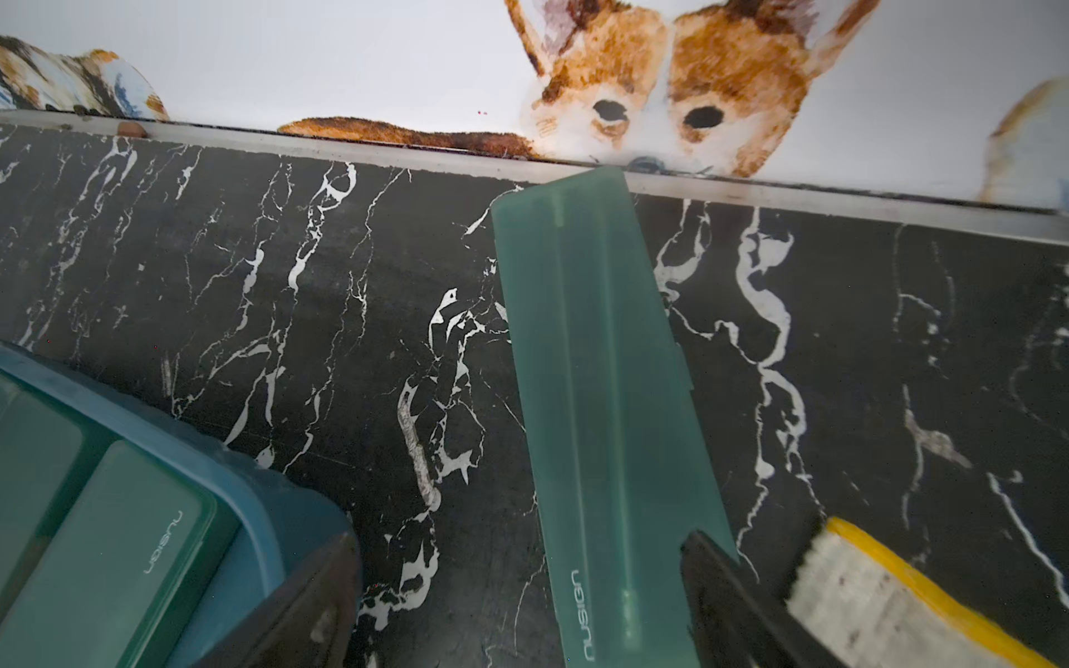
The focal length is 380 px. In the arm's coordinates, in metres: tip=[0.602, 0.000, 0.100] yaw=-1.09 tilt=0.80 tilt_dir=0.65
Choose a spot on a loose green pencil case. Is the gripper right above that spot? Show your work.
Loose green pencil case: pixel (601, 376)
Where the gripper would land: (544, 523)
Offset right in the picture ≈ 0.025 m
Offset up in the picture ≈ 0.055 m
Picture right, in the arm's axes = (cos(yaw), sin(yaw)) = (cos(-1.09), sin(-1.09)) = (0.462, -0.887)
Picture up, in the arm's axes = (-sin(yaw), cos(yaw)) = (0.887, 0.462)
Move = offset right × picture right + offset up × picture up = 0.025 × (0.462, -0.887) + 0.055 × (0.887, 0.462) = (0.060, 0.003) m
New position = tip + move = (0.602, 0.000) + (0.060, 0.003) = (0.662, 0.003) m
Distance to move = √(0.060² + 0.003²) = 0.060 m
Lined up (within 0.02 m)? 0.060 ≥ 0.02, so no
